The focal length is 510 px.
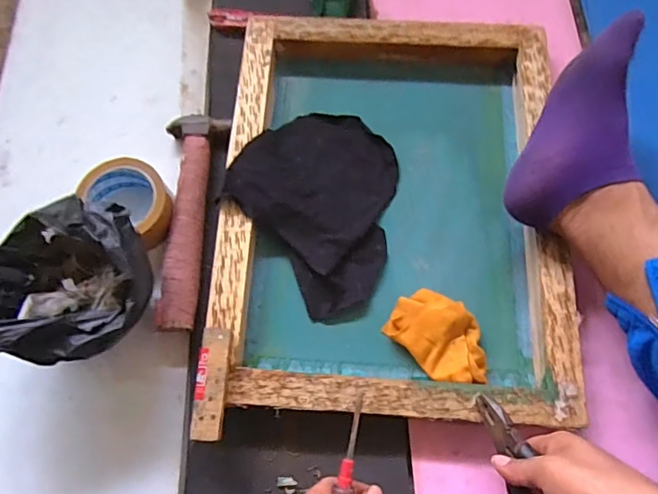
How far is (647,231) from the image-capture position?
467mm

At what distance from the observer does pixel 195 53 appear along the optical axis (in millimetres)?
647

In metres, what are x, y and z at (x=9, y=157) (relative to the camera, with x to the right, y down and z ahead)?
(-0.382, -0.108, 0.604)

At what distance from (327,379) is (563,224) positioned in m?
0.28

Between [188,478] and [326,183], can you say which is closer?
[188,478]

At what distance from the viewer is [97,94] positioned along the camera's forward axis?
634 millimetres

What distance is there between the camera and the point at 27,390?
52.4cm

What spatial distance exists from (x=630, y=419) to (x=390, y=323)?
25.6cm

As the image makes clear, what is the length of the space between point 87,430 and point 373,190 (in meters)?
0.40

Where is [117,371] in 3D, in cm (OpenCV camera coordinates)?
(-22.4, 13.2, 53.5)

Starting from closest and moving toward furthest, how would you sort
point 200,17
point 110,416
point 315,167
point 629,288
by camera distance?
point 629,288 → point 110,416 → point 315,167 → point 200,17

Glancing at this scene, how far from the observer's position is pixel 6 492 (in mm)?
496

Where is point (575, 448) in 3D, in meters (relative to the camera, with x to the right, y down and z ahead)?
(0.189, 0.155, 0.388)

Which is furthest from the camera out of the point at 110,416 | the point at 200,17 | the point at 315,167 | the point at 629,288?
the point at 200,17

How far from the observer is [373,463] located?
504mm

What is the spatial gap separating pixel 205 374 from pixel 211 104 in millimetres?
334

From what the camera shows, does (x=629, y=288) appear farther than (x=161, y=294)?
No

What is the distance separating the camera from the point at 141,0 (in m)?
0.70

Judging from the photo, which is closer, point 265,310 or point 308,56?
point 265,310

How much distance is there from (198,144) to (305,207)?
0.481ft

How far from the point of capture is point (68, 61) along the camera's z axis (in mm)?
646

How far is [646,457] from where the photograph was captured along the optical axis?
1.625ft

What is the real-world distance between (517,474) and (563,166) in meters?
0.29
